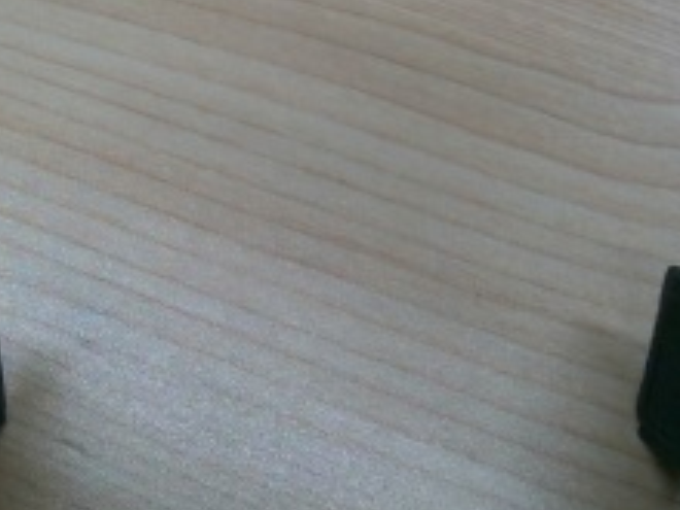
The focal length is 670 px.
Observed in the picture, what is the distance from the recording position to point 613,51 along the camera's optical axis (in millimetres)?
137

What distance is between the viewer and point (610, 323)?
114mm

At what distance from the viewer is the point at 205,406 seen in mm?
101

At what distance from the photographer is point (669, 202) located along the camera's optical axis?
12.4 cm

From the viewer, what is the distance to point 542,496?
0.335 ft

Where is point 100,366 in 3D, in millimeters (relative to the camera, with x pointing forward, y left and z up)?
(101, 37, -17)

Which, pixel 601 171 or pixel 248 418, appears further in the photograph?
pixel 601 171

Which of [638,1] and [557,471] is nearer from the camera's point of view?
[557,471]

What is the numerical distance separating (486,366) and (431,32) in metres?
0.066

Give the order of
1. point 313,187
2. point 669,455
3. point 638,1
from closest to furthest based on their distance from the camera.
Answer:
point 669,455, point 313,187, point 638,1

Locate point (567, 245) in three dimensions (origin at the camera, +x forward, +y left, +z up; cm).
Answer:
(11.8, -3.7, 0.2)

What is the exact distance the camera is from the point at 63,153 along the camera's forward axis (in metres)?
0.114

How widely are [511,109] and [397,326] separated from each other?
4.8cm

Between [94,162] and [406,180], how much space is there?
55mm

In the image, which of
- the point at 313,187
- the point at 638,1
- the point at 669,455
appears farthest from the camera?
the point at 638,1

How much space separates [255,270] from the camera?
0.110 metres

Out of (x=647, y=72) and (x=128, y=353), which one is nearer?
(x=128, y=353)

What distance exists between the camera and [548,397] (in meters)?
0.108

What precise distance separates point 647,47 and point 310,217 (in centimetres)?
7.7

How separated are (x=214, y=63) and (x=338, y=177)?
3.4cm

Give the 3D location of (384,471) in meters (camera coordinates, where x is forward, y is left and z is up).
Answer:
(0.100, -0.006, -0.032)

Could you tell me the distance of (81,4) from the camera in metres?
0.129
